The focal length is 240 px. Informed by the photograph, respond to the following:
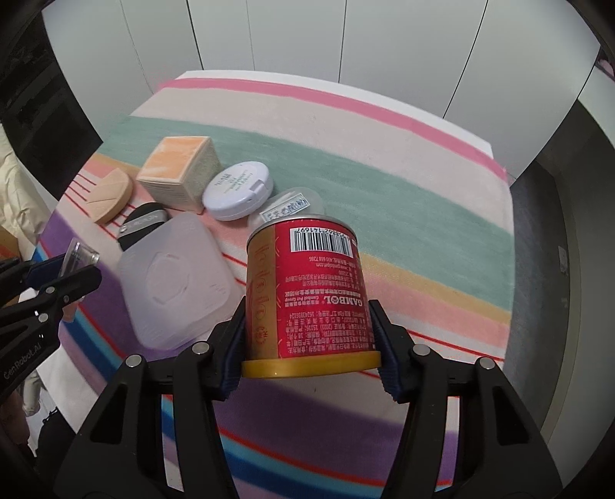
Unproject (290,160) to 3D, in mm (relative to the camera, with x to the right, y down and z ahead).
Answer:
(-17, -76, 210)

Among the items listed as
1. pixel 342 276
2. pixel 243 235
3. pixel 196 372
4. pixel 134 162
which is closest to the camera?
pixel 196 372

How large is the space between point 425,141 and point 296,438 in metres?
0.305

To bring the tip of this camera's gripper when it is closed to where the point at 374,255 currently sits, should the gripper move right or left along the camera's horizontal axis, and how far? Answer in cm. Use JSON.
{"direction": "right", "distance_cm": 4.8}

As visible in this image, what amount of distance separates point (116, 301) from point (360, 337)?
7.78 inches

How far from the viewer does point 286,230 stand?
9.3 cm

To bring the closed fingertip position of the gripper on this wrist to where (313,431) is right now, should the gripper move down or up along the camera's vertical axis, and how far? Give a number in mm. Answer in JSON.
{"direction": "down", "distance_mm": 87}

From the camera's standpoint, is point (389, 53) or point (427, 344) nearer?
point (427, 344)

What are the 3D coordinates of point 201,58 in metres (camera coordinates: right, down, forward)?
(-0.649, -1.117, 1.000)

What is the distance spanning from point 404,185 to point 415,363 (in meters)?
0.169

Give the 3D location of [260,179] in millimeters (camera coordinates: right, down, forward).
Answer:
(-37, -48, 176)

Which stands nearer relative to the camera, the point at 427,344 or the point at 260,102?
the point at 427,344

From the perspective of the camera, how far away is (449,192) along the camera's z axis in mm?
200

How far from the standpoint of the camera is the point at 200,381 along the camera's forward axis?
2.32 inches

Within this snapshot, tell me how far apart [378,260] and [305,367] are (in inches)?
4.63

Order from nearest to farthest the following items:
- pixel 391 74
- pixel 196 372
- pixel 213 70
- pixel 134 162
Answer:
pixel 196 372 < pixel 134 162 < pixel 213 70 < pixel 391 74

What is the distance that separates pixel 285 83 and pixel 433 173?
9.15 inches

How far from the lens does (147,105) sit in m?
0.277

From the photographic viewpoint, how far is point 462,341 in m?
0.141

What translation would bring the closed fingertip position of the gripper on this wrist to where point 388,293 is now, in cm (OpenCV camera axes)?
(5.6, 0.0, 3.0)

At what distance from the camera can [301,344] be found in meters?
0.073

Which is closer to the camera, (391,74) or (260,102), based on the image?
(260,102)

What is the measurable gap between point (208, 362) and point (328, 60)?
108.7 centimetres

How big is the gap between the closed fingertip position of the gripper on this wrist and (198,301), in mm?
69

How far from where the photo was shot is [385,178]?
0.203 m

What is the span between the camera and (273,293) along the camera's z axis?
0.273 ft

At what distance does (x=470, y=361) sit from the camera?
134mm
